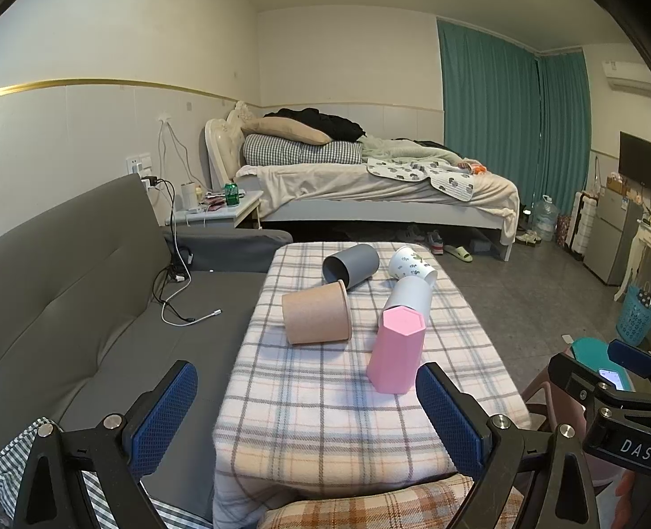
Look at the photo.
Comparing the spot at (420, 241) and the checked tablecloth @ (315, 409), the more distant object is the spot at (420, 241).
By my estimate, the pale blue-white cup @ (409, 295) is 38.0cm from the camera.
Going straight from the pink hexagonal cup @ (396, 351) to the tan cup @ (315, 312) covers 12.0cm.
The depth of the grey cup @ (351, 266) is 49.2cm.
The extra depth of the printed white cup @ (413, 266) over the pink hexagonal cup @ (396, 351) is 21.8cm.
The estimated depth of the tan cup @ (315, 312) from the camera is 35.3cm.
Weighing the spot at (115, 354) against the spot at (234, 218) for camera distance, the nearer is the spot at (115, 354).
The camera's distance to the spot at (351, 174) comes out to 162.5cm.
